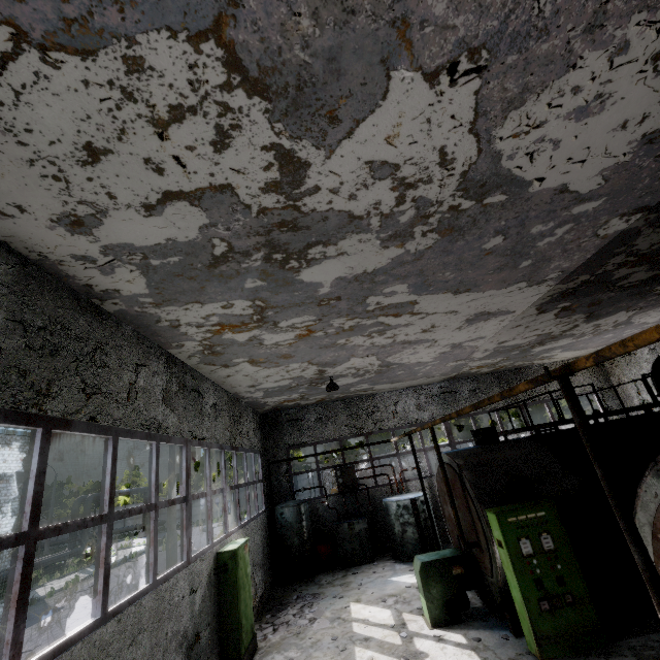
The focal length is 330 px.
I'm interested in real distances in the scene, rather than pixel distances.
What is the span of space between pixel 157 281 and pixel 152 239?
0.96 meters

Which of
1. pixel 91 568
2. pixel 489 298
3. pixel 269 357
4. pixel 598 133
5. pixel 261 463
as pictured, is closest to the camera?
pixel 598 133

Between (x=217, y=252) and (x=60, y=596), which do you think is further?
(x=60, y=596)

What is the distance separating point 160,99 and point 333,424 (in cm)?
1537

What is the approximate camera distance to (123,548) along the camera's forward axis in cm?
3183

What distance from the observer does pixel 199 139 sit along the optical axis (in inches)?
119

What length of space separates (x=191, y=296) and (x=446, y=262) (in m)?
4.41

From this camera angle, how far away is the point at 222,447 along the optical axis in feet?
32.8

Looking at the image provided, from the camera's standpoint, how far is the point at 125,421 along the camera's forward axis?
212 inches

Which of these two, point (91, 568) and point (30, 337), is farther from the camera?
point (91, 568)

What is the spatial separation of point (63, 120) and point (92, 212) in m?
1.07

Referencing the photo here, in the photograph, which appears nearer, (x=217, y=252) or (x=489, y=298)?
(x=217, y=252)

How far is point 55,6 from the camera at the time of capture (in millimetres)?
2066

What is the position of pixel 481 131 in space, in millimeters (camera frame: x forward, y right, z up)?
(3463, 1585, 2083)

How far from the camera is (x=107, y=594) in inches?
175

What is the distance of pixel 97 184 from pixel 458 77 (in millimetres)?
3529

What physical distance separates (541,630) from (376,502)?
9.39 m

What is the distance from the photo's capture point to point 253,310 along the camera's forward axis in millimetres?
6285

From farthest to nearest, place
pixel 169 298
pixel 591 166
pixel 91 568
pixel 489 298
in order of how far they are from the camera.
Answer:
pixel 91 568, pixel 489 298, pixel 169 298, pixel 591 166

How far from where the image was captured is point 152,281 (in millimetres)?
4863

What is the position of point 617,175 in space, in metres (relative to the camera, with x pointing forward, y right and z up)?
(4.50, 3.92, 2.10)

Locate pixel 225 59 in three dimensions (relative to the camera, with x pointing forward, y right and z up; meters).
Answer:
(2.48, -0.79, 2.03)

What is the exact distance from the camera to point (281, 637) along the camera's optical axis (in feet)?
28.8
